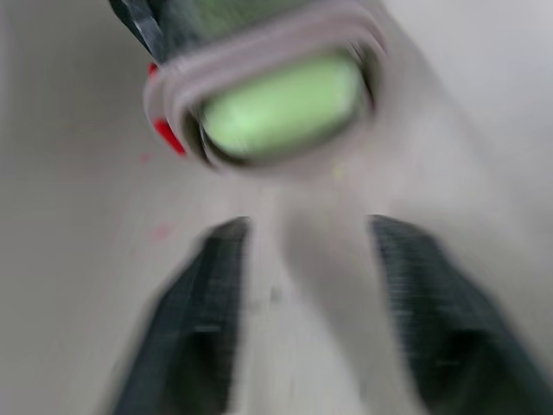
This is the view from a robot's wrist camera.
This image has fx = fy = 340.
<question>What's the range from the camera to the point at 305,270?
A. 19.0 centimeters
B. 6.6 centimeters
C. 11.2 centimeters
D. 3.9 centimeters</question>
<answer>C</answer>
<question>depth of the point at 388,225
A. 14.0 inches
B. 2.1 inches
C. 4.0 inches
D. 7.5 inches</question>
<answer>C</answer>
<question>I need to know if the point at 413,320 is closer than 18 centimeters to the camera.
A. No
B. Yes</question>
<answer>B</answer>
